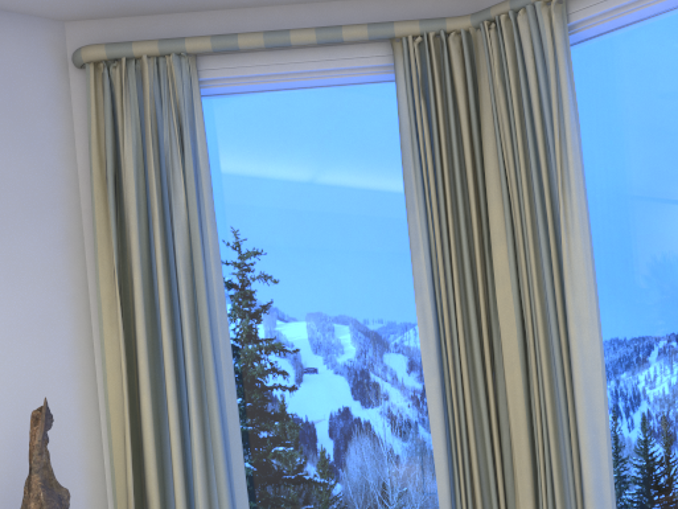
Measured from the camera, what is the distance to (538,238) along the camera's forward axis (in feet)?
11.0

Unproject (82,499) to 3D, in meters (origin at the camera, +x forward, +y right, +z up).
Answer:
(3.42, -0.74, -0.71)

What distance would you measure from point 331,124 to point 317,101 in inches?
3.2

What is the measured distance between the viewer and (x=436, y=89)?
11.5 ft

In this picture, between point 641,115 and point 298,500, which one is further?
point 298,500

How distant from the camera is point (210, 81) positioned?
3.63 meters

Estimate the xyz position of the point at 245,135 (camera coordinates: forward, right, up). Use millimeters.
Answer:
(3670, -279, 353)

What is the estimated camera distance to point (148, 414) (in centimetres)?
341

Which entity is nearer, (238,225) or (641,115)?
(641,115)

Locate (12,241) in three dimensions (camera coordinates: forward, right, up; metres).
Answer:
(3.44, -0.91, 0.03)

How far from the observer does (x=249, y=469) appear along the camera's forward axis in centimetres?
354

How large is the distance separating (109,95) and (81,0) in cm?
26

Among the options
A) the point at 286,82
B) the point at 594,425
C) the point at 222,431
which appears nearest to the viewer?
the point at 594,425

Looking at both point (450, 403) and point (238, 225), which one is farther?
point (238, 225)

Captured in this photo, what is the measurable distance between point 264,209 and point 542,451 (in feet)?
3.66

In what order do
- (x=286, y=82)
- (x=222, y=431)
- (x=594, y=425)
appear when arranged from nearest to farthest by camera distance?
(x=594, y=425), (x=222, y=431), (x=286, y=82)

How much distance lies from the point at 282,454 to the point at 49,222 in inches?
37.4

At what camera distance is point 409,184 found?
3.50m

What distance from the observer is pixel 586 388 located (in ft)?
10.4

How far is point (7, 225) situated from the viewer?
11.3 ft

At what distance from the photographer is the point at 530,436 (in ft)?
10.9

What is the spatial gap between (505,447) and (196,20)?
1560 mm

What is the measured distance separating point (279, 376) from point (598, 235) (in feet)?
3.42
